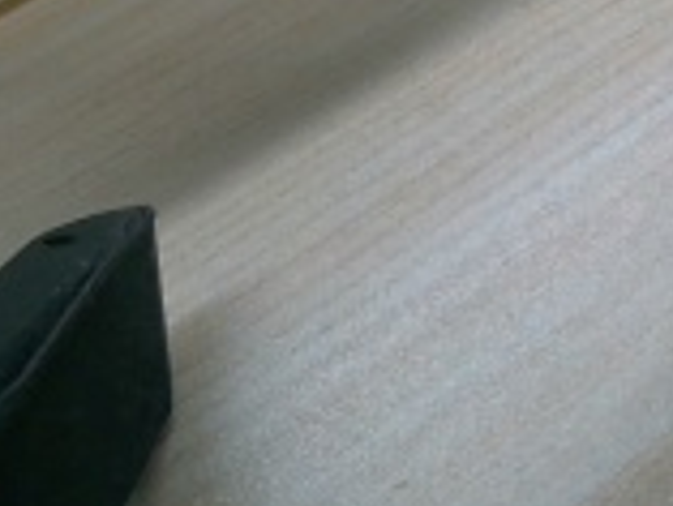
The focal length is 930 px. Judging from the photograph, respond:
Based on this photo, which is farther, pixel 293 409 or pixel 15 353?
pixel 293 409

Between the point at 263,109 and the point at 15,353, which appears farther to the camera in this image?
the point at 263,109

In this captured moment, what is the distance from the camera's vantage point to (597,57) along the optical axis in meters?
0.122

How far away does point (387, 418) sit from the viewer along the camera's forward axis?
10.5cm

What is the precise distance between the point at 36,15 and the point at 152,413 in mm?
65

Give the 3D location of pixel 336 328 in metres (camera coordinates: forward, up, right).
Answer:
(0.110, -0.009, 0.000)

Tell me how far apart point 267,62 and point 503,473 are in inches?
2.46

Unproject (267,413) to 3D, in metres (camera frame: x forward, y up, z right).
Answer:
(0.106, -0.018, -0.007)

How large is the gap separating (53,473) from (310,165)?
57 mm

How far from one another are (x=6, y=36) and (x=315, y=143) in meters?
0.048

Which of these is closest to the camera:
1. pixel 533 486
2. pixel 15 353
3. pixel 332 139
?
pixel 15 353

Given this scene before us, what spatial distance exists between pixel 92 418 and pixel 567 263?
5.8 centimetres

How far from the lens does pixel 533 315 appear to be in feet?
0.354

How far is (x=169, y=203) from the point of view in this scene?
0.120 meters

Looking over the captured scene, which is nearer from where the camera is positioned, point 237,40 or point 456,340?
point 456,340

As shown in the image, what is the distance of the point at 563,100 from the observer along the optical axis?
120mm

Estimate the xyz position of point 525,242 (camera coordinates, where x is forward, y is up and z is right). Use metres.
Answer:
(0.112, 0.001, 0.023)

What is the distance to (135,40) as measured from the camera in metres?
0.131

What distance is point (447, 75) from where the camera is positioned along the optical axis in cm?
12.3

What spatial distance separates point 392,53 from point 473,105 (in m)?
0.014

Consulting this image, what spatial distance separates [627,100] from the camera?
0.119 m

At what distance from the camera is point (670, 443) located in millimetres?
100

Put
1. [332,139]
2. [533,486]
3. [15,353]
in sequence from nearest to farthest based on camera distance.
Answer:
1. [15,353]
2. [533,486]
3. [332,139]
